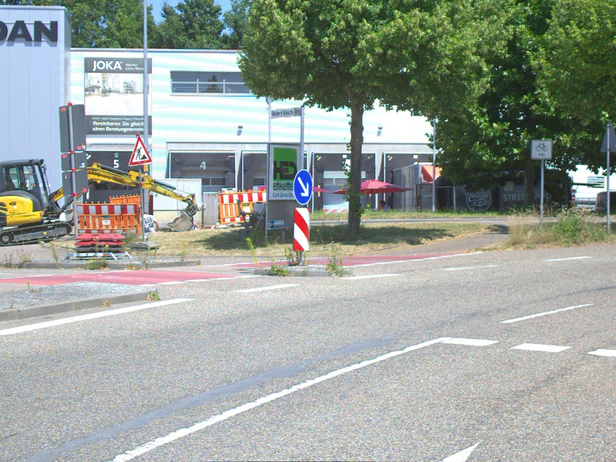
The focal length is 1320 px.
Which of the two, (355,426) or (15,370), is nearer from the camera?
(355,426)

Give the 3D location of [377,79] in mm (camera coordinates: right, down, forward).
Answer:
(1637, -3563, 31341)

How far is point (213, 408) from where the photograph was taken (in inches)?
369

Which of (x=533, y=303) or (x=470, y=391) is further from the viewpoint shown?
(x=533, y=303)

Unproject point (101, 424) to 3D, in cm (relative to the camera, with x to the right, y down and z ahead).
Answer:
(-136, 127, 866)

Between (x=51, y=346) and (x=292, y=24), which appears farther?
(x=292, y=24)

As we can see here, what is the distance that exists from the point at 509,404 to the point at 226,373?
256cm

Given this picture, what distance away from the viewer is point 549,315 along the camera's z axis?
16.3 metres

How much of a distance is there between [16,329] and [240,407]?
5.05 m

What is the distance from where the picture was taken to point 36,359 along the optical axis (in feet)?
38.5

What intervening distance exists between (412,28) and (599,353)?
17842 mm

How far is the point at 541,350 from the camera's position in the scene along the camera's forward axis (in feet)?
43.0

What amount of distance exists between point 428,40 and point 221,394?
21.1m

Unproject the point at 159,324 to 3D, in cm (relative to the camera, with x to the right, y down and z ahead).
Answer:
(-164, 103, 1461)

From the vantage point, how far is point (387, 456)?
784 centimetres

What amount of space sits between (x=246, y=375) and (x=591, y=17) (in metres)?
24.0

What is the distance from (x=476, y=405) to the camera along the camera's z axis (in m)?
9.76

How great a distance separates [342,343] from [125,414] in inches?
180

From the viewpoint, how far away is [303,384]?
34.8 ft

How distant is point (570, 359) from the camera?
40.9 feet

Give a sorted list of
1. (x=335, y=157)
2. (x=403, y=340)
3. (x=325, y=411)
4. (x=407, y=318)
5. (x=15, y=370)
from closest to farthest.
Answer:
1. (x=325, y=411)
2. (x=15, y=370)
3. (x=403, y=340)
4. (x=407, y=318)
5. (x=335, y=157)

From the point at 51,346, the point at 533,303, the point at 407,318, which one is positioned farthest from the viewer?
the point at 533,303

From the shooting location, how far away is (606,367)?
1199cm
